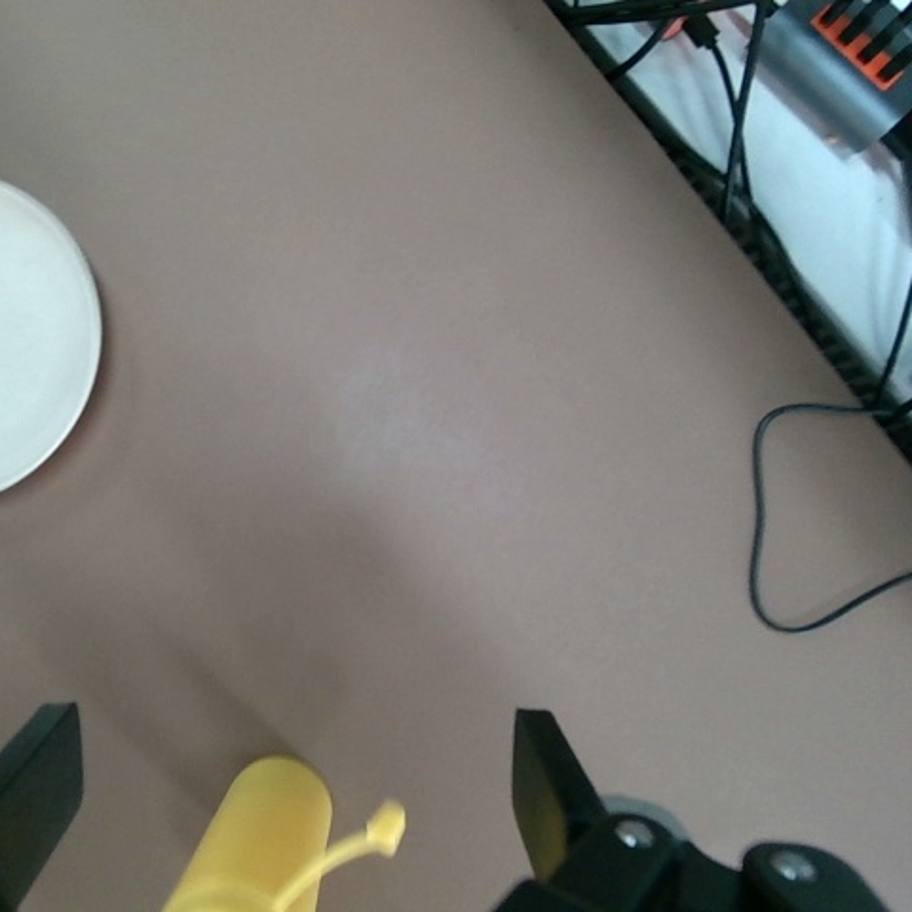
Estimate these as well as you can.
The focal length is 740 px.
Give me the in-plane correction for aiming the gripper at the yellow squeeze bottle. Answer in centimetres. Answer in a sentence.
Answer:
Move 2.8 centimeters left and 13.7 centimeters down.
